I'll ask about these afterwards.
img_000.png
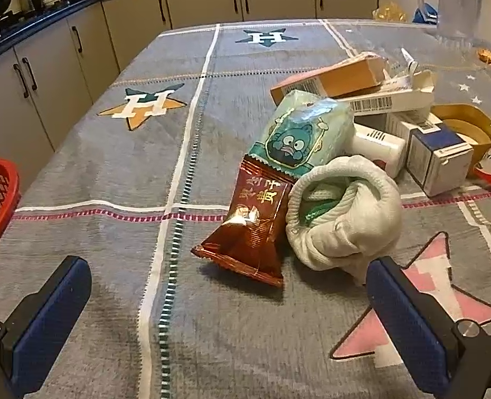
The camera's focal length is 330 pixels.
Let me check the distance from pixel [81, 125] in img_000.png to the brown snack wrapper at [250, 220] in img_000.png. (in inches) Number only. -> 9.8
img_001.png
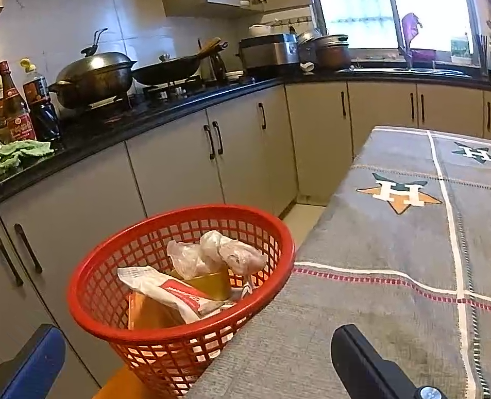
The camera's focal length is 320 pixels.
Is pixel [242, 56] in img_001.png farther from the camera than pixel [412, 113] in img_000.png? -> yes
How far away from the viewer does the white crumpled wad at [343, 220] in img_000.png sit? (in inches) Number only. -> 5.5
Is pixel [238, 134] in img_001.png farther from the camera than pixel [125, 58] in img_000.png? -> no
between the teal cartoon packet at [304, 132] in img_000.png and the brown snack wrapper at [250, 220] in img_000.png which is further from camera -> teal cartoon packet
